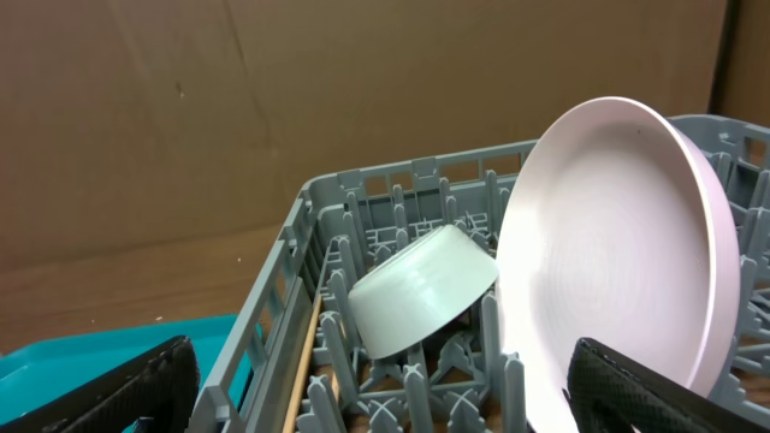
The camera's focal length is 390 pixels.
### Which side edge, right or left, would the plate at x=619, y=265 leave the frame through if it took the longest horizontal path out?
(A) left
(B) right
(A) left

### If you kept only the pixel columns with index above width / 2, would the part of the plate at x=619, y=265 still be visible?
(A) yes
(B) no
(A) yes

